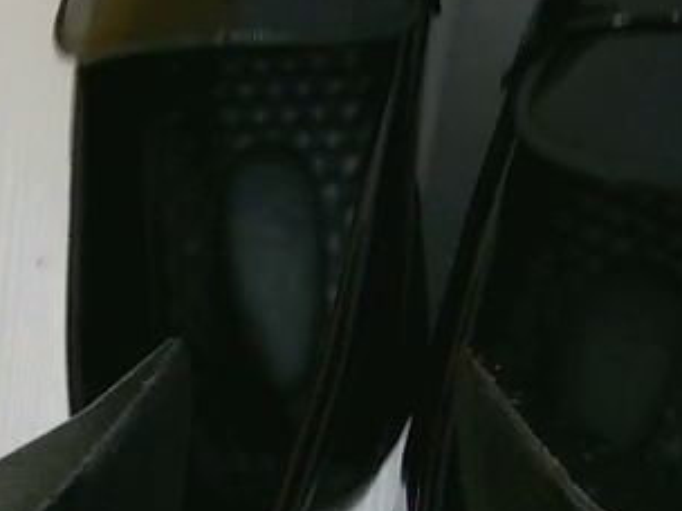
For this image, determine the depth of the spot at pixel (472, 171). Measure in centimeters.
25.2 cm
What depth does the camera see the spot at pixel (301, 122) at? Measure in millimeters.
175 mm
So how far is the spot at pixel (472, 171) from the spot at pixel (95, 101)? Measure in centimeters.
11.4 cm
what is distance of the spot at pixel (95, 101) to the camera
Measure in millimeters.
182 mm
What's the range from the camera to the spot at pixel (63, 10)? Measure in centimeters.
19.3 cm
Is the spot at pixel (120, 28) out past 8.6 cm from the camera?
Yes
